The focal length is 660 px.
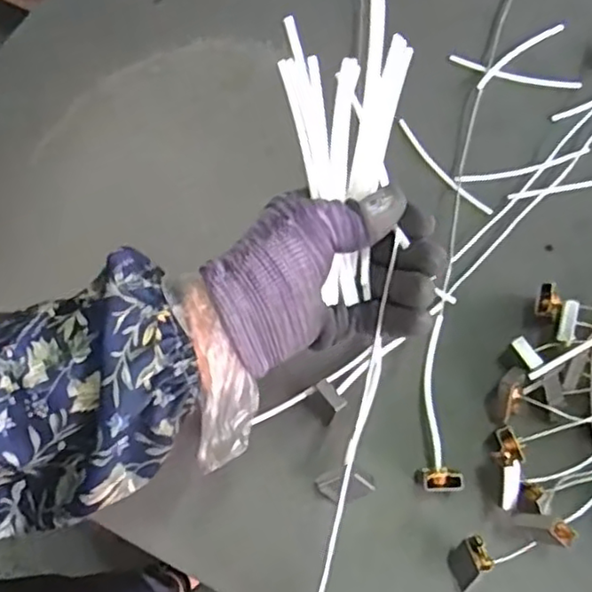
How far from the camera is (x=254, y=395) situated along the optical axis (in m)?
0.337

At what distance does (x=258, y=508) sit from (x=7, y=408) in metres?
0.248

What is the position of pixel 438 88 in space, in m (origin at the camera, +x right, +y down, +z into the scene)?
(0.139, -0.203, 0.662)

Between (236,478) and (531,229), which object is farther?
(531,229)

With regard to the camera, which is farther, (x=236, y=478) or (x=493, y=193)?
(x=493, y=193)

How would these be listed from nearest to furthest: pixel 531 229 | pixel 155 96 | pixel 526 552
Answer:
pixel 526 552 < pixel 531 229 < pixel 155 96

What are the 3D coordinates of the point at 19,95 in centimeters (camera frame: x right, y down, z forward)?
(-28.3, -20.5, 67.8)

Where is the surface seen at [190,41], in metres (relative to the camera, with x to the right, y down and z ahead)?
(-0.111, -0.267, 0.702)

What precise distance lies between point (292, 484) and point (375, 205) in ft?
0.814

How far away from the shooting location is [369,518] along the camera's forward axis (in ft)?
1.606

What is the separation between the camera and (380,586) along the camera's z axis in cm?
47.4

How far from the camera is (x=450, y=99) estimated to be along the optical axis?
655 mm

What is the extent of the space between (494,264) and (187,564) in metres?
0.352

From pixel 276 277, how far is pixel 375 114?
111mm

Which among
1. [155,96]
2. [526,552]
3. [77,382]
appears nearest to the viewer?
[77,382]

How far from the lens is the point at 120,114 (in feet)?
2.218

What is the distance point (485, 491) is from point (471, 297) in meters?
0.155

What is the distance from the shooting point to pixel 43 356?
0.310 m

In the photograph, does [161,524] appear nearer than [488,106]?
Yes

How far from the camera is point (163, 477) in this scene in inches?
19.96

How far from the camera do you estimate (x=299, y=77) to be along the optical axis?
13.90 inches

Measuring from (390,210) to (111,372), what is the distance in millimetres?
164

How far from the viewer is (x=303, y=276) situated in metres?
0.328
